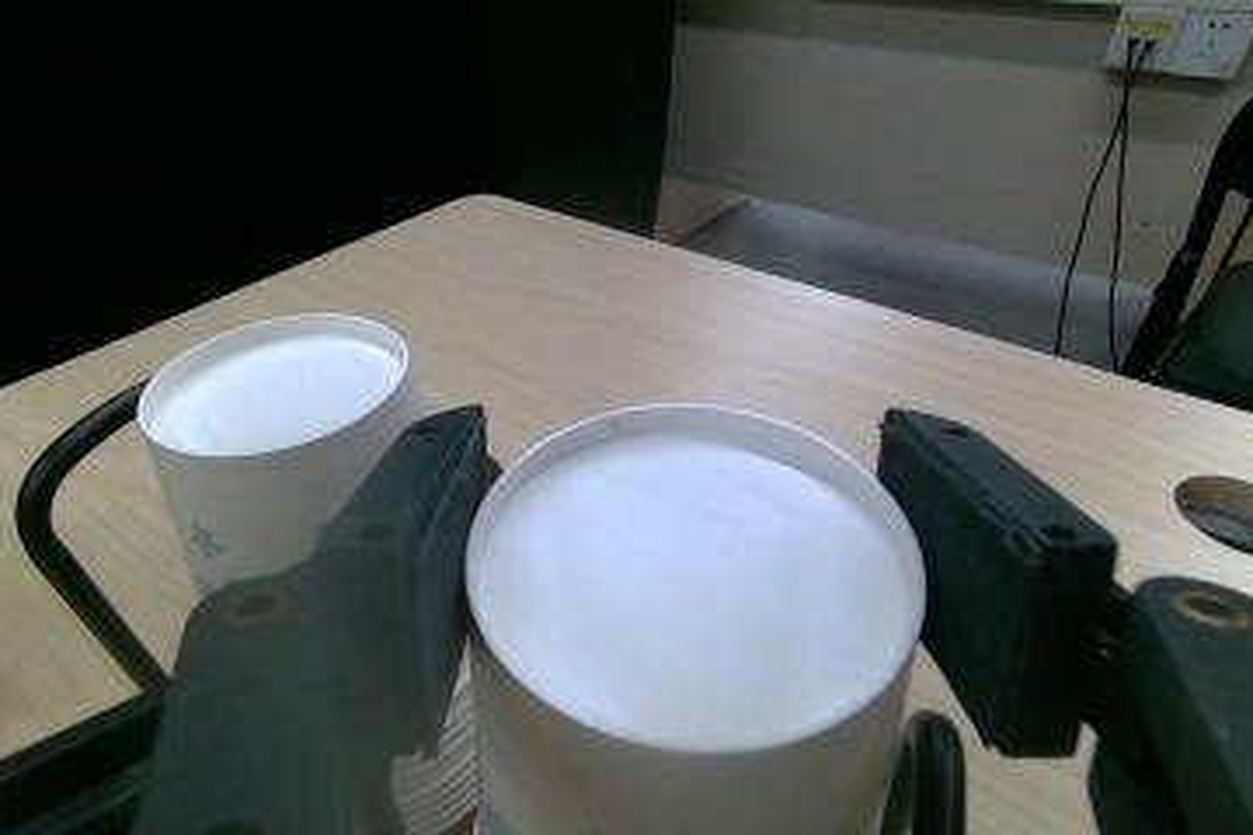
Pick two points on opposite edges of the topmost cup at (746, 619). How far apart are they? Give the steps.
Actual size ≈ 4.6 cm
Endpoints: (475, 619), (920, 619)
Size in the image = 920 - 475 = 445 px
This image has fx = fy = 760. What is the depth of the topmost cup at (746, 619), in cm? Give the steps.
Depth = focal length · actual size / size in the image = 760 · 4.6 / 445 = 7.9 cm
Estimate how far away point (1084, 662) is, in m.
0.072
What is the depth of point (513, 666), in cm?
7.4
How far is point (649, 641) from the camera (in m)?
0.077
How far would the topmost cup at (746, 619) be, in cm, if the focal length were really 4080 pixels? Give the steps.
Depth = focal length · actual size / size in the image = 4080 · 4.6 / 445 = 42.2 cm
